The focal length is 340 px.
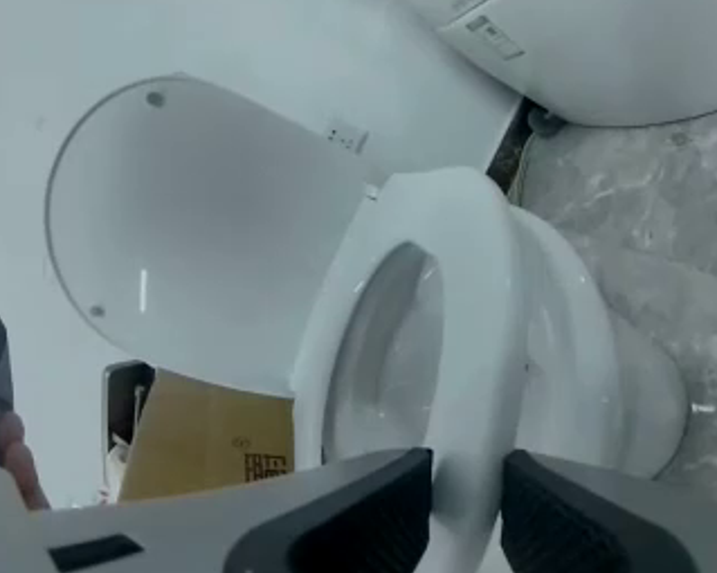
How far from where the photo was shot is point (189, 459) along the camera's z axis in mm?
546

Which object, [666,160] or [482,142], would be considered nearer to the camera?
[666,160]

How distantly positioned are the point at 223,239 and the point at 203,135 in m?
0.123

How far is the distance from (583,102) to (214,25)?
0.736m

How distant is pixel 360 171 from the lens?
42.5 centimetres

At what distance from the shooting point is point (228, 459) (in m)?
0.569

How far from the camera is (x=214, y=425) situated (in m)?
0.616

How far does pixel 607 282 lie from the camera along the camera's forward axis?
1.586 feet

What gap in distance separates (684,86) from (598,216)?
0.951 ft

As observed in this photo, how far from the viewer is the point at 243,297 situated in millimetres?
453

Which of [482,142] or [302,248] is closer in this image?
[302,248]

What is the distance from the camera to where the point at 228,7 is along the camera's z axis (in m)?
0.572

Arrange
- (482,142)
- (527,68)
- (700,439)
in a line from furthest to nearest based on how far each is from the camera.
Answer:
(482,142) → (527,68) → (700,439)

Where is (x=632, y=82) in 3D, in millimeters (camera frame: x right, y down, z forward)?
(428, -356, 389)

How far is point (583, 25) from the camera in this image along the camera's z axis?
1.136ft

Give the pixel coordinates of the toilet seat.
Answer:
(468, 302)

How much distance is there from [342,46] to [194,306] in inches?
22.48

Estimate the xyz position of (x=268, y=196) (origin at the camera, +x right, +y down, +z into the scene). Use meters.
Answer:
(-0.111, -0.107, 0.422)
